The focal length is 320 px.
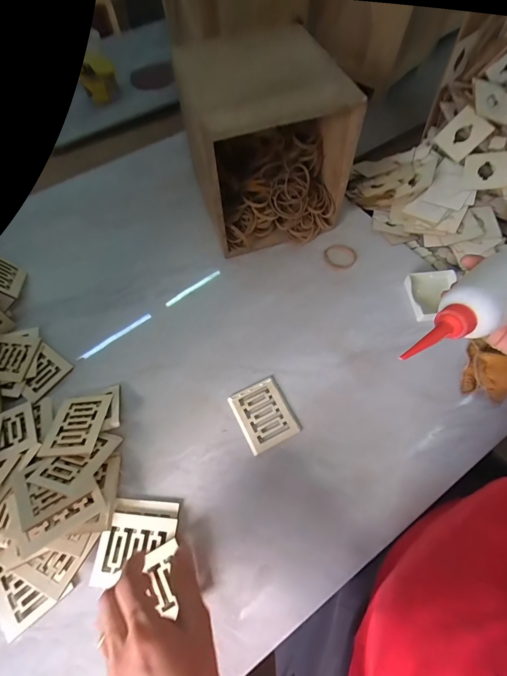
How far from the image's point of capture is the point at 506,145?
1.635 feet

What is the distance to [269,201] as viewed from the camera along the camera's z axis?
1.741 ft

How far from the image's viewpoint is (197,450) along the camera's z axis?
15.78 inches

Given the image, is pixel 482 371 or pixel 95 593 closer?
pixel 95 593

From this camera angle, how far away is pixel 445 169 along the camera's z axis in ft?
1.827

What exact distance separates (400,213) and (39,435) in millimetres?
644

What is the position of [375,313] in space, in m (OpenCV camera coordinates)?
(0.184, -0.037, 0.489)

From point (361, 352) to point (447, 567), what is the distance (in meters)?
0.281

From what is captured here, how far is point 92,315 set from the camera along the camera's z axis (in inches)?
20.50

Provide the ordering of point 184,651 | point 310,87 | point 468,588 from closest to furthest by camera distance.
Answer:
1. point 468,588
2. point 184,651
3. point 310,87

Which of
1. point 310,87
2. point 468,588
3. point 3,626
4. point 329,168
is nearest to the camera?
point 468,588

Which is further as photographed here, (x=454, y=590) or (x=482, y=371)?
(x=482, y=371)

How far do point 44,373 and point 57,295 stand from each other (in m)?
0.152

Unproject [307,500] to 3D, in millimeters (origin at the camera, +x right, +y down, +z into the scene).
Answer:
(62, 188, 376)

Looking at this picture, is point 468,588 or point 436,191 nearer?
point 468,588

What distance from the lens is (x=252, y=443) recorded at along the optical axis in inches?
15.84

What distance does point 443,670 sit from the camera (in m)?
0.173

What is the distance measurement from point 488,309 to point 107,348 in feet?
1.505

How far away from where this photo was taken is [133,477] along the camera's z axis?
1.287ft

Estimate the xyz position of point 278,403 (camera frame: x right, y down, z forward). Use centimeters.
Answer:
(3.3, 8.5, 42.3)

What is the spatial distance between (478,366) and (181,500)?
0.404 meters

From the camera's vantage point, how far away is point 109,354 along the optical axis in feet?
1.537

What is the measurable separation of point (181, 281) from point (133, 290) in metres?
0.088
